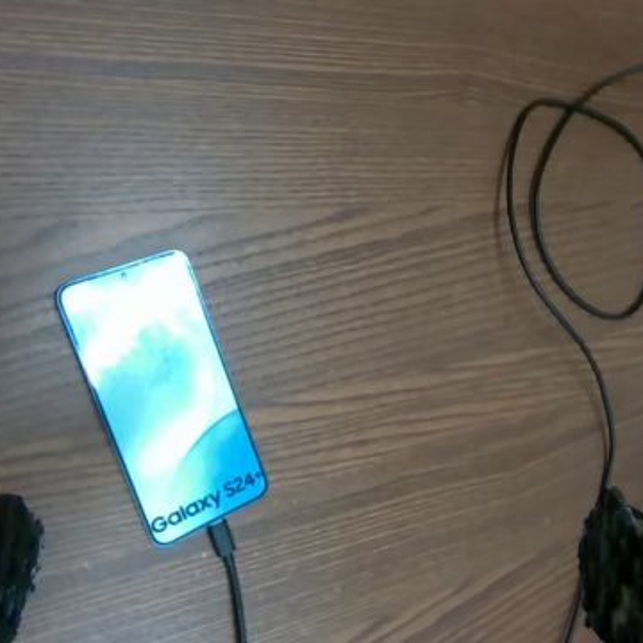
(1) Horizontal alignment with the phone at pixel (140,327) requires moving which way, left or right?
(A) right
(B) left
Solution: B
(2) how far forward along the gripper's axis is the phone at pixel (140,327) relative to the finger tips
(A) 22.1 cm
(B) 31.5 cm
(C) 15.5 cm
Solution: A
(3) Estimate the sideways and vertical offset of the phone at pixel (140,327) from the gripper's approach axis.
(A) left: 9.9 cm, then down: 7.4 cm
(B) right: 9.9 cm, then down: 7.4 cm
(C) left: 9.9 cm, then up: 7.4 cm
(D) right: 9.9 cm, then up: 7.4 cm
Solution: A
